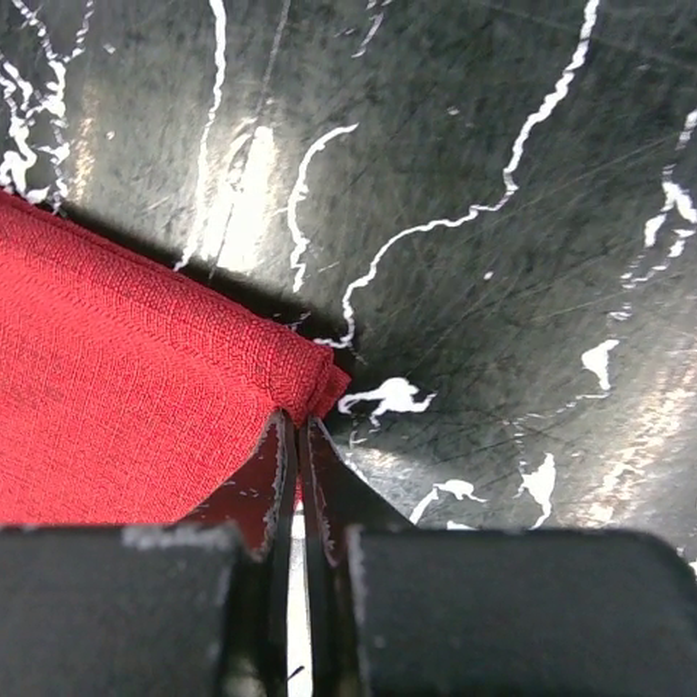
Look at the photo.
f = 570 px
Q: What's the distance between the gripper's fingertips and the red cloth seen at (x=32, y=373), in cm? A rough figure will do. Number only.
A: 8
